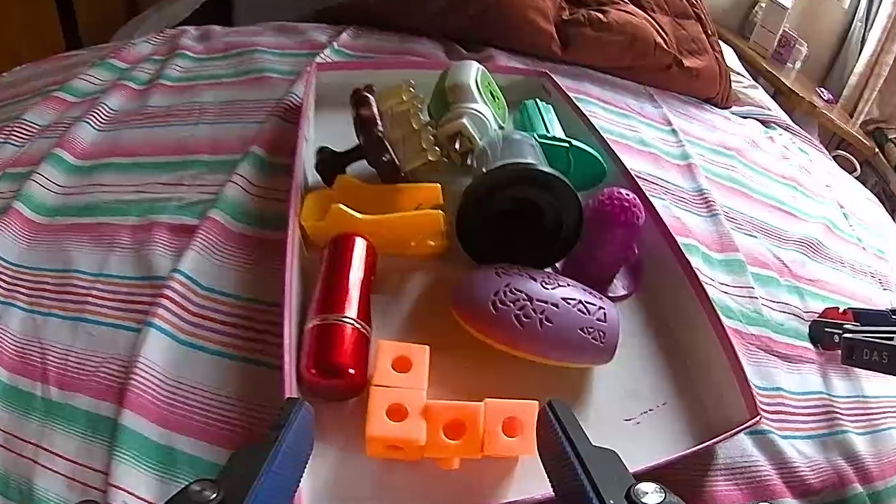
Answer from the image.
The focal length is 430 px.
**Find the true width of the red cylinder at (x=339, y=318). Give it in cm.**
~2.4 centimeters

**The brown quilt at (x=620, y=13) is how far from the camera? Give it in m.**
~0.391 meters

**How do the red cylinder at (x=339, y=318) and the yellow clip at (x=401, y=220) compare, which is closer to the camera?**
the red cylinder

